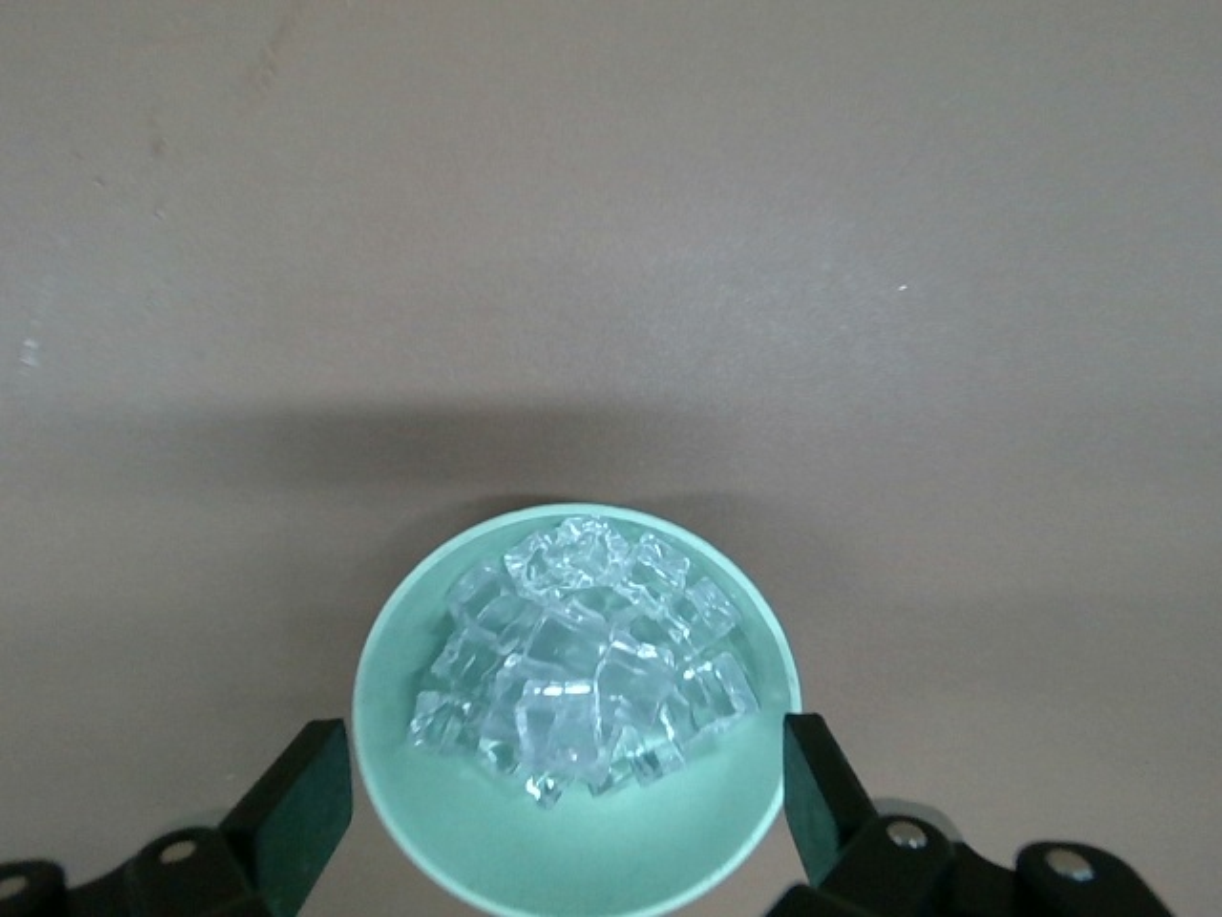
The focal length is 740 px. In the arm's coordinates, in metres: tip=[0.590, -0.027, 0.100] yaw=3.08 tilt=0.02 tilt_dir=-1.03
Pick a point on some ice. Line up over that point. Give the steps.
Ice: pixel (583, 660)
Going straight down, the gripper lands at: (581, 626)
Offset right in the picture: about 0.000 m
Offset up in the picture: about -0.012 m
Picture right, in the arm's axes = (cos(yaw), sin(yaw)) = (cos(3.08), sin(3.08)) = (-0.998, 0.062)
Picture up, in the arm's axes = (-sin(yaw), cos(yaw)) = (-0.062, -0.998)
Move = offset right * picture right + offset up * picture up = 0.000 * (-0.998, 0.062) + (-0.012) * (-0.062, -0.998) = (0.001, 0.012) m
New position = tip + move = (0.590, -0.027) + (0.001, 0.012) = (0.591, -0.015) m
Distance to move = sqrt(0.001^2 + 0.012^2) = 0.012 m
Lined up before the move (within 0.02 m)? 0.012 < 0.02, so yes
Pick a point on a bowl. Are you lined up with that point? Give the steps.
Bowl: pixel (573, 849)
Going straight down, the gripper lands at: (581, 626)
Offset right in the picture: about -0.004 m
Offset up in the picture: about -0.075 m
Picture right, in the arm's axes = (cos(yaw), sin(yaw)) = (cos(3.08), sin(3.08)) = (-0.998, 0.062)
Picture up, in the arm's axes = (-sin(yaw), cos(yaw)) = (-0.062, -0.998)
Move = offset right * picture right + offset up * picture up = -0.004 * (-0.998, 0.062) + (-0.075) * (-0.062, -0.998) = (0.009, 0.075) m
New position = tip + move = (0.590, -0.027) + (0.009, 0.075) = (0.599, 0.048) m
Distance to move = sqrt(0.009^2 + 0.075^2) = 0.076 m
Lined up (within 0.02 m)? 0.076 >= 0.02, so no
